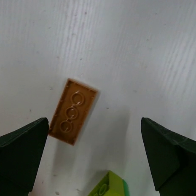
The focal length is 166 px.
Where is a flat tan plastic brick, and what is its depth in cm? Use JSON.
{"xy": [72, 111], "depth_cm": 17.4}
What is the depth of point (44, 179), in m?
0.20
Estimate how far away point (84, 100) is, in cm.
17.1
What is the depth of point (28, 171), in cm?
10.9
